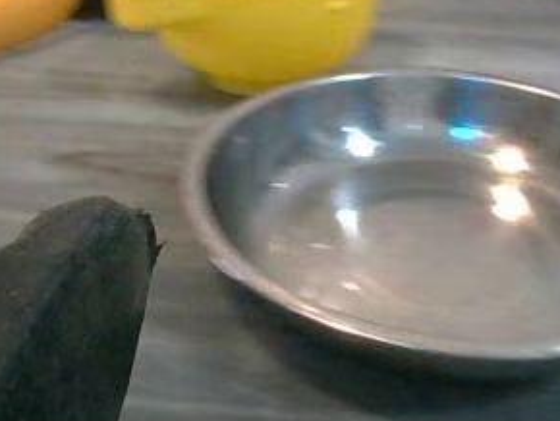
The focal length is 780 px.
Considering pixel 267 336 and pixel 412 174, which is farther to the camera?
pixel 412 174

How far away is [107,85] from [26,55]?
0.058m

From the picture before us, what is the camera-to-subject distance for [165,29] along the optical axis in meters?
0.337

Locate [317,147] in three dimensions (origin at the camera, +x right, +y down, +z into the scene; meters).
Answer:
(0.015, -0.024, 0.294)

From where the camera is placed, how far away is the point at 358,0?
323 mm

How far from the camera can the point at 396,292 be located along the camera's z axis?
0.251 metres

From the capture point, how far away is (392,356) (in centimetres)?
21.0

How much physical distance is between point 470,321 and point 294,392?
61 millimetres

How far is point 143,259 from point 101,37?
35.1 centimetres

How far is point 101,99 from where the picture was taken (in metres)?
0.368

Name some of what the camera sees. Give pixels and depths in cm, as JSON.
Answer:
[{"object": "steel dish", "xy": [437, 207], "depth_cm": 28.6}]

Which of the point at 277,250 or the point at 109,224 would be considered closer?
the point at 109,224

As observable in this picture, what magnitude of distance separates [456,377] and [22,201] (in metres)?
0.170

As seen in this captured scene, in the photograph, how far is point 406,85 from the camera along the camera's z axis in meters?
0.310

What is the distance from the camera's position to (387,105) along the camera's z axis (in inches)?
12.16

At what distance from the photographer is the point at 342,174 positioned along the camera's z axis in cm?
29.3

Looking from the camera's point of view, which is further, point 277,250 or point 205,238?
point 277,250

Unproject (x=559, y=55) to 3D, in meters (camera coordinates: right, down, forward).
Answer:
(0.157, -0.087, 0.428)
